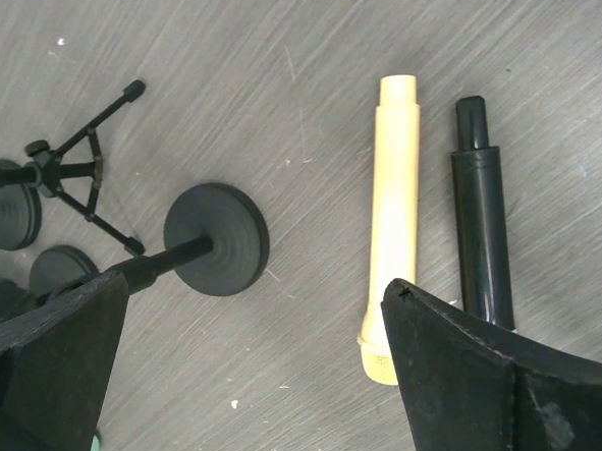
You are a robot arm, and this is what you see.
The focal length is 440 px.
> Would the surface at (183, 133) be more than 200 millimeters from the camera in this shot? Answer yes or no.
yes
> I'd like the distance from the camera to the surface at (432, 90). (in millimeters)
337 millimeters
> Is it the surface at (172, 228) or the surface at (362, 115) that's farther from the camera?
the surface at (172, 228)
> Please tell me whether the surface at (588, 378) or the surface at (594, 73) is farther from the camera.
the surface at (594, 73)
> Would the surface at (39, 21) be more than 200 millimeters from the camera in this shot? Answer yes or no.
yes
> I need the actual distance from the surface at (39, 21) to the surface at (183, 133), not the on-screen one. (in millimeters)
212 millimeters
